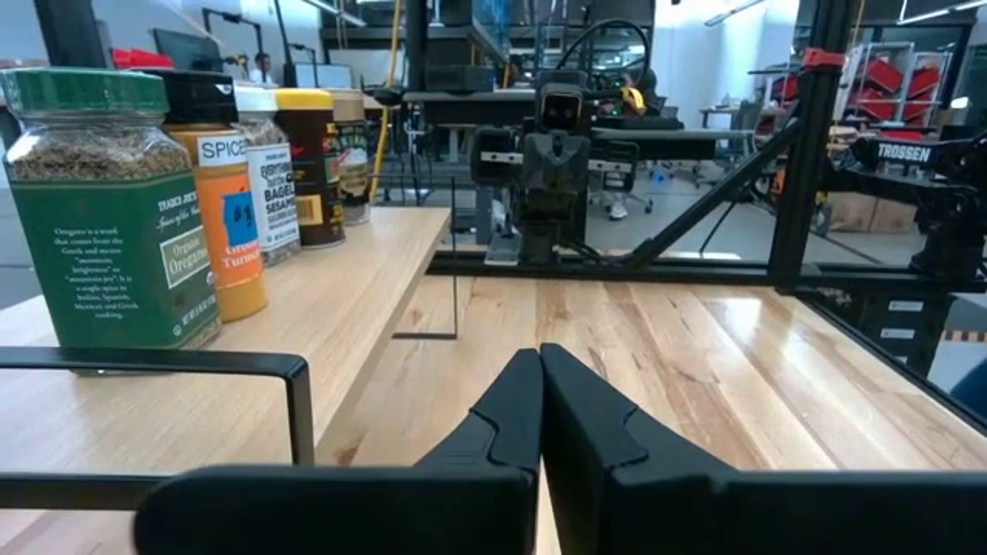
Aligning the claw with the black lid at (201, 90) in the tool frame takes 5.3 inches left and 2.4 inches up.
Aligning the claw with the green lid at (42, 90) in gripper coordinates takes 6.0 inches left and 2.3 inches up.
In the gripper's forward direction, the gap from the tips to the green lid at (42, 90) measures 2.7 inches.
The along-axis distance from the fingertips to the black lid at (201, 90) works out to 4.9 inches.
